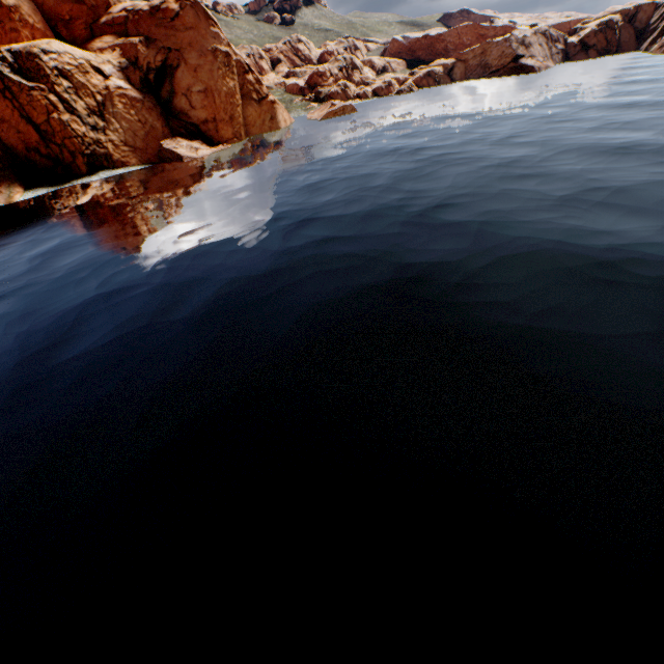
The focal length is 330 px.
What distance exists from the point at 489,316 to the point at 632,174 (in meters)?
19.1

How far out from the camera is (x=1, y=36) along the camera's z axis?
45938 mm

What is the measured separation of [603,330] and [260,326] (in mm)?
12713

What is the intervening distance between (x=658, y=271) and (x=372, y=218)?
47.6 feet

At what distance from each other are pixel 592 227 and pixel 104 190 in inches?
1959

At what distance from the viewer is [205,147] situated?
53.1 metres

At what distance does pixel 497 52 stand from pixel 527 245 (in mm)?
92700

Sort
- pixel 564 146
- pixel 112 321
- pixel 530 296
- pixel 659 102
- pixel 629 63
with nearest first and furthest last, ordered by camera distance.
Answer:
pixel 530 296 → pixel 112 321 → pixel 564 146 → pixel 659 102 → pixel 629 63

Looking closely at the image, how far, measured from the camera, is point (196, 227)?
2548cm

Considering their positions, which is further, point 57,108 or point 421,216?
point 57,108

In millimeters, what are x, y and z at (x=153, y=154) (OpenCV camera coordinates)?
(-27728, -27567, 51438)

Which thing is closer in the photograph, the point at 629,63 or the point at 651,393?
the point at 651,393

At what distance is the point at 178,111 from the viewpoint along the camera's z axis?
178 ft

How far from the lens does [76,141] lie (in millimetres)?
46750

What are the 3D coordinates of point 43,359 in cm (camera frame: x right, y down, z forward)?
(-1267, 121, 1455)

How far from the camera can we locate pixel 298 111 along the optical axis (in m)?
77.3

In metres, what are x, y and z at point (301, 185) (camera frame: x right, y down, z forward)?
(-2.83, -13.59, 30.73)

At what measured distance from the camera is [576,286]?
13.4 m

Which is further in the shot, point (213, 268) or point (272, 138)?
point (272, 138)

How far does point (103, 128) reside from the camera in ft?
161

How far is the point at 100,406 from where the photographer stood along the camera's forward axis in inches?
466

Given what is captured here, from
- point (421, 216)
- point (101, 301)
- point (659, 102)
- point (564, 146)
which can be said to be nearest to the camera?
point (101, 301)

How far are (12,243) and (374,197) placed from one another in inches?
1232
